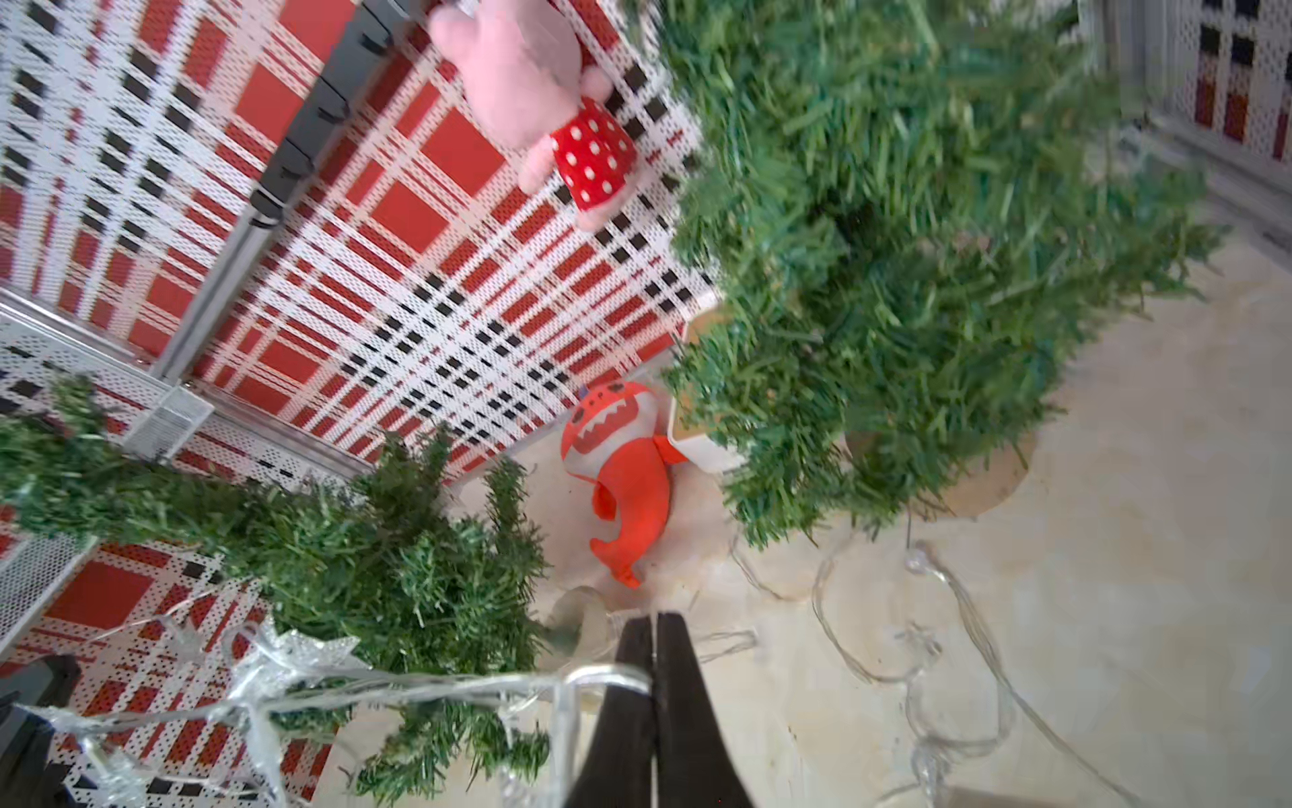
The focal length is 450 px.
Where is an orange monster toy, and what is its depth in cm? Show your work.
Pixel: (616, 452)
Edge pixels: (600, 386), (651, 544)
Apparent size = √((651 - 600)² + (544 - 386)²) = 166 px
Actual size ≈ 18.1 cm
Depth = focal length × actual size / apparent size = 450 × 18.1 / 166 = 49.1 cm
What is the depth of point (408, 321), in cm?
67.7
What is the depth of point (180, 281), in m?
0.612
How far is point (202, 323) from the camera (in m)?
0.631
